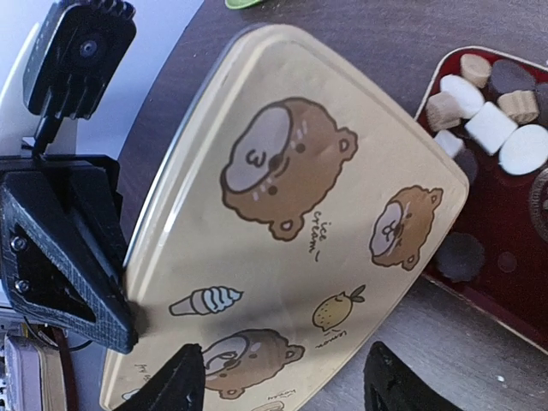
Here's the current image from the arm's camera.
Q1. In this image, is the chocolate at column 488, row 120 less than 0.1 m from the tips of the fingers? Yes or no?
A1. No.

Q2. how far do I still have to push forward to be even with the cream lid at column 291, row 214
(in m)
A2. Around 0.013 m.

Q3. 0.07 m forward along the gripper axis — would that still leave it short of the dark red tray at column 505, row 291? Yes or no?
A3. No.

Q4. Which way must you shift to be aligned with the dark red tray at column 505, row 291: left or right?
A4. Right.

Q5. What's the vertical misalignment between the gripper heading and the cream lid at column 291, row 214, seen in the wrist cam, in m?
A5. Up 0.050 m.

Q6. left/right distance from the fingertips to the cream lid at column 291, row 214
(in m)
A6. Right 0.002 m.

